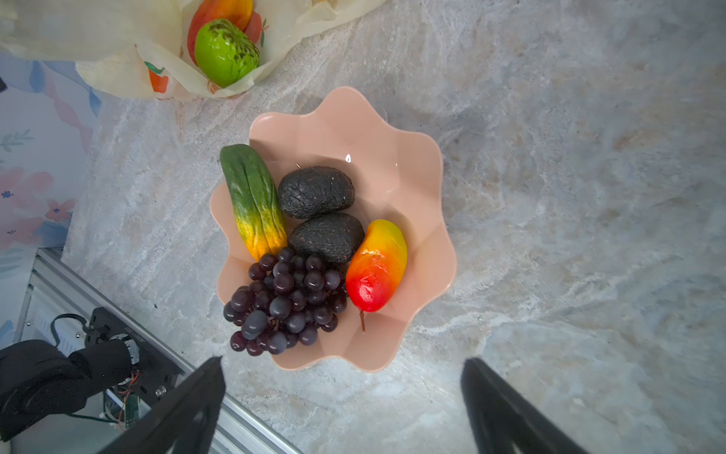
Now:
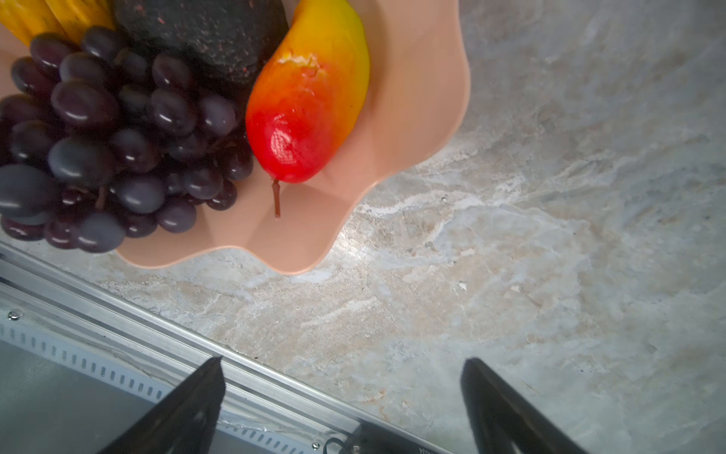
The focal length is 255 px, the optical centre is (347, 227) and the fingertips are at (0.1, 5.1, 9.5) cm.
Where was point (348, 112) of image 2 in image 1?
[397, 273]
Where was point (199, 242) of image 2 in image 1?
[316, 353]
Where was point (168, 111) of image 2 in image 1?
[313, 281]
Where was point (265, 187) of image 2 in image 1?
[355, 316]
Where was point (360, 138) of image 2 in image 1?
[407, 284]
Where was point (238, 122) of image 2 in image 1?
[340, 281]
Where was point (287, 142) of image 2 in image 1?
[367, 290]
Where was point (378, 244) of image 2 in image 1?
[437, 358]
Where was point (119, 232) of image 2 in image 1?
[284, 343]
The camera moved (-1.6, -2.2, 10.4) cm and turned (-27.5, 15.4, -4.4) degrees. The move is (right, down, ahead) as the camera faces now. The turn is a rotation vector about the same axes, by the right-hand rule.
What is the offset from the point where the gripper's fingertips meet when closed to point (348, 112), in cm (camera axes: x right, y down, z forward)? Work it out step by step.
Match in image 1: (397, 273)
Lens distortion: small, but non-square pixels can throw off triangulation
Estimated depth: about 11.8 cm
Right of the camera: about 0.1 cm
Down from the camera: about -4.9 cm
Offset = (right, down, depth) - fingertips = (0.1, -4.9, 11.8) - (0.1, 5.1, 9.5) = (0.0, -10.0, 2.3) cm
Between the fingers? no
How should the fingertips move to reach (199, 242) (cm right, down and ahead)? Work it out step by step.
Match in image 1: (316, 353)
Lens distortion: small
With the camera's turn undone = (316, 353) rotated by (27.5, -15.4, 4.4) degrees = (244, 220)
Shift in x = 244 - 199 = 45 px
Pixels from centre = 244 - 347 = -103 px
Depth = (focal length * move right - pixels from centre * move ahead) / shift = (255 * (-1.6) - (-103) * 10.4) / 45 = (-408 - (-1071.2)) / 45 = 663.2 / 45 = 14.7 cm
Right of the camera = (x - centre x) * depth / focal length = (199 - 347) * 14.7 / 255 = -8.5 cm
Down from the camera = (y - centre y) * depth / focal length = (242 - 227) * 14.7 / 255 = 0.9 cm
Offset = (right, down, depth) - fingertips = (-8.5, 0.9, 14.7) - (0.1, 5.1, 9.5) = (-8.6, -4.2, 5.2) cm
Between the fingers? no
